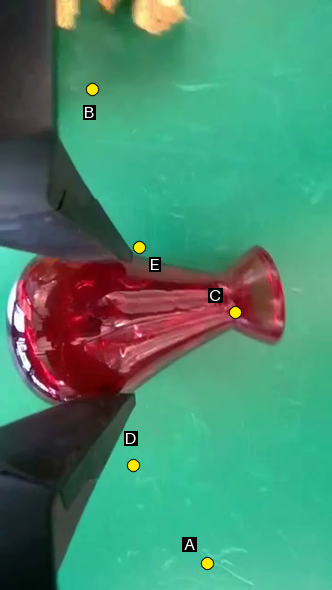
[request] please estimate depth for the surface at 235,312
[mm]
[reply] 106 millimetres
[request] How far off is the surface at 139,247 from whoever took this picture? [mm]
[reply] 152 millimetres
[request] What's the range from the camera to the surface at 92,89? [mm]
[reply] 148 millimetres
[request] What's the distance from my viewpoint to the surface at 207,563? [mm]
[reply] 165 millimetres
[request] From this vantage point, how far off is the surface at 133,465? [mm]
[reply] 165 millimetres
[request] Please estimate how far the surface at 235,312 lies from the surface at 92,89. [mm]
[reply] 132 millimetres
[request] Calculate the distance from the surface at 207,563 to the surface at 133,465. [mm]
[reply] 68 millimetres
